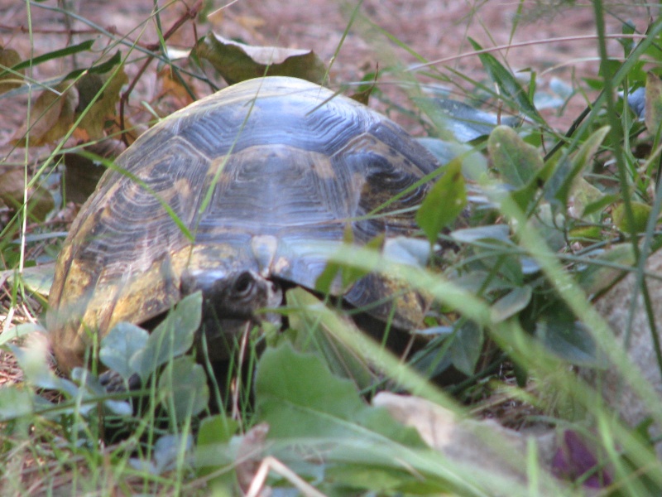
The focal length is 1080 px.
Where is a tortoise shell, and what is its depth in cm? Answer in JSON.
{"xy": [236, 209], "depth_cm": 41.0}
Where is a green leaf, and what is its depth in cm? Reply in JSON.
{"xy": [319, 403], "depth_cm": 30.2}
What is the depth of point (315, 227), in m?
0.404
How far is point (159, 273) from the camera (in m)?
0.392
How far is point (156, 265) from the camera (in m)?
0.398
